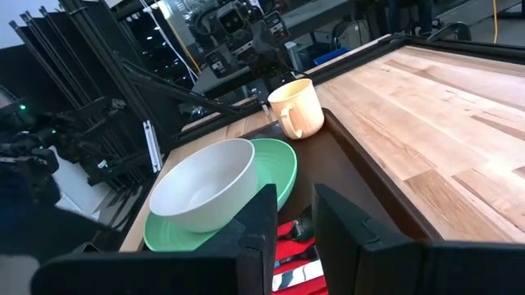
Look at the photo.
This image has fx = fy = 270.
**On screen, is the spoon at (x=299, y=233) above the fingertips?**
No.

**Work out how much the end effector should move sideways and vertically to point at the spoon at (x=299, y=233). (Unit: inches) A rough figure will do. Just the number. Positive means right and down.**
1, 6

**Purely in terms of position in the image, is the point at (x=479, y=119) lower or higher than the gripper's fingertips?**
Higher.

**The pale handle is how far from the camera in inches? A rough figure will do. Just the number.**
17

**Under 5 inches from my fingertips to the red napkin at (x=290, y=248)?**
No.

